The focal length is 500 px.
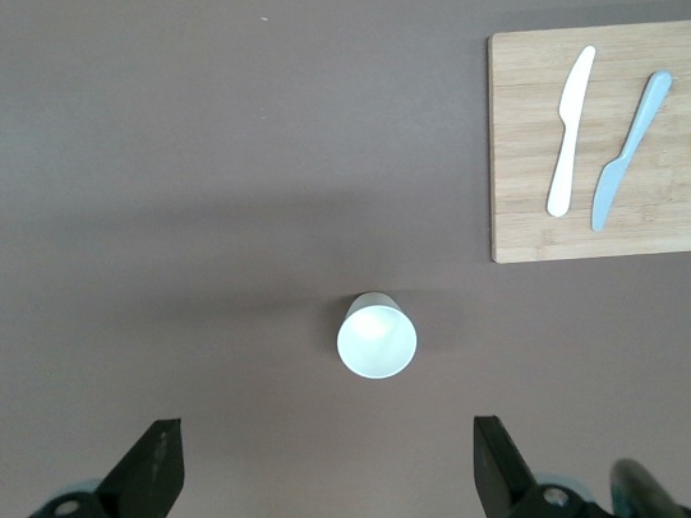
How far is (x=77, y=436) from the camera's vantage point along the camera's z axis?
1.972 feet

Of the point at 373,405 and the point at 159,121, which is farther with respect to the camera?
the point at 373,405

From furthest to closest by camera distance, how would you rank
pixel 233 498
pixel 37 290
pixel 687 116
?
1. pixel 233 498
2. pixel 37 290
3. pixel 687 116

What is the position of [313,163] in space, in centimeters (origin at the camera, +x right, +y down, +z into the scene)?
(-3.4, -10.2, 52.6)

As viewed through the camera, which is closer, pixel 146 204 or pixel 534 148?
pixel 534 148

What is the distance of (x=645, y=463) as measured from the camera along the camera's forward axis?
23.54 inches

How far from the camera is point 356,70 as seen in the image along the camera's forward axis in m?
0.50

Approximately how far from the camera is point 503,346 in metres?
0.57

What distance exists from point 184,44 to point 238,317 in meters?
0.30

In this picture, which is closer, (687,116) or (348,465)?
(687,116)

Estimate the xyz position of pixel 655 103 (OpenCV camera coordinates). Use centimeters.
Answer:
(31.9, -15.9, 48.9)

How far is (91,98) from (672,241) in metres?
0.64

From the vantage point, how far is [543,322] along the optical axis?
56.0cm

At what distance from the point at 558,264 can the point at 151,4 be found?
1.677ft

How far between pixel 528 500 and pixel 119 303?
545 millimetres

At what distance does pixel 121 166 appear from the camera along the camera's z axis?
0.53 meters

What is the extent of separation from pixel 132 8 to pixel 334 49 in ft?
0.68

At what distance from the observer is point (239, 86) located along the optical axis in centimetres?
51.0

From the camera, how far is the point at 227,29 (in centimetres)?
49.8

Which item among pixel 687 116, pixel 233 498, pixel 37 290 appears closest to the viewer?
pixel 687 116

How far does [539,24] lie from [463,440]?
1.556 ft

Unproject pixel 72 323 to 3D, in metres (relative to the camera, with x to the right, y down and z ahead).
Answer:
(-0.310, 0.073, 0.570)

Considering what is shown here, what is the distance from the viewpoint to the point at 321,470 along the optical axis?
1.989 ft
